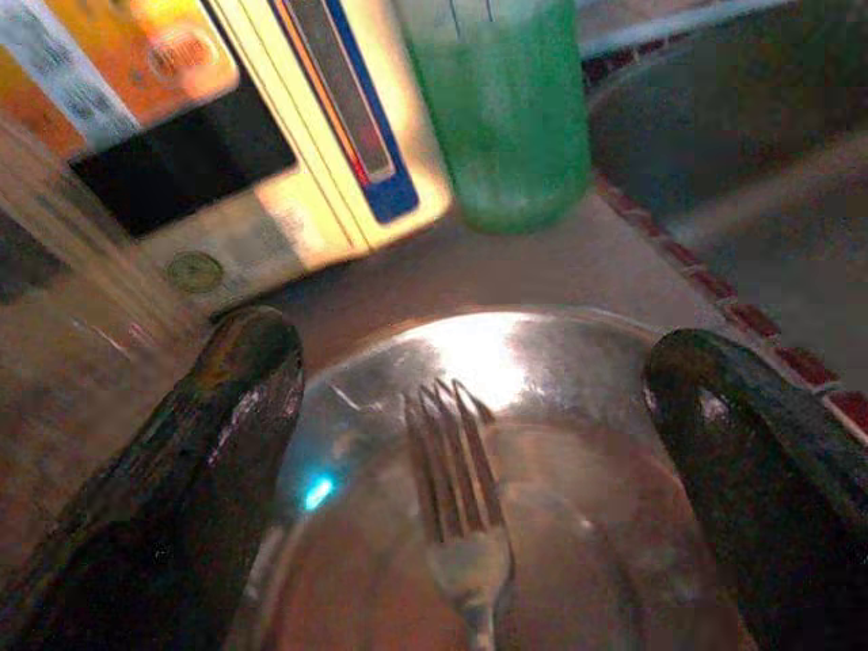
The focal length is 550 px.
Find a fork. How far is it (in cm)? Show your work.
Location: (461, 529)
Opposite edges: (421, 520), (502, 508)
Apparent span = sqrt((502 - 421)**2 + (520 - 508)**2) = 82 px
True span ~ 2.5 cm
Depth = focal length * true span / apparent span = 550 * 2.5 / 82 = 16.8 cm
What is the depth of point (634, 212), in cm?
23.1
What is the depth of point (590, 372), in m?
0.165
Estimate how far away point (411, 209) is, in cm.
21.9
